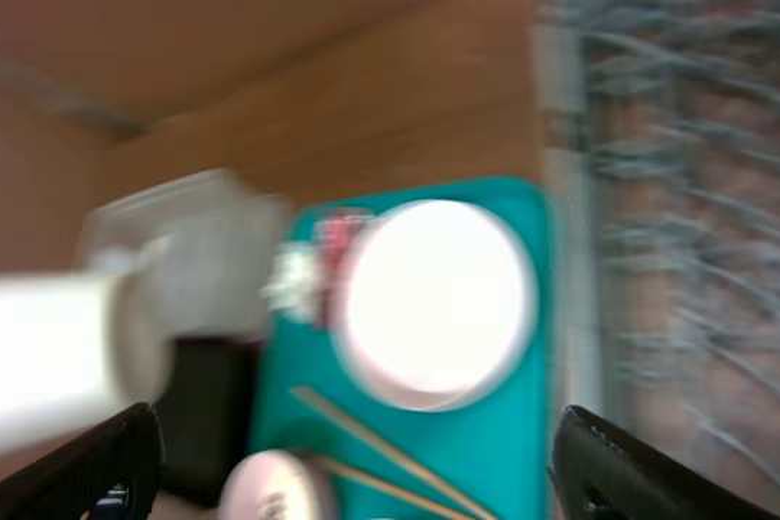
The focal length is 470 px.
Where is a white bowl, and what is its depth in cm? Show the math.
Pixel: (435, 295)
Edges: (434, 201), (434, 410)
Apparent size = 410 - 201 = 209 px
Real size: about 18.4 cm
Distance = focal length * real size / apparent size = 470 * 18.4 / 209 = 41.4 cm
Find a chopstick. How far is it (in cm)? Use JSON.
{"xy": [304, 392], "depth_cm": 49.8}
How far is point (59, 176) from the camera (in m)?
0.888
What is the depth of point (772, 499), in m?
0.259
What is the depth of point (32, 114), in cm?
85.2
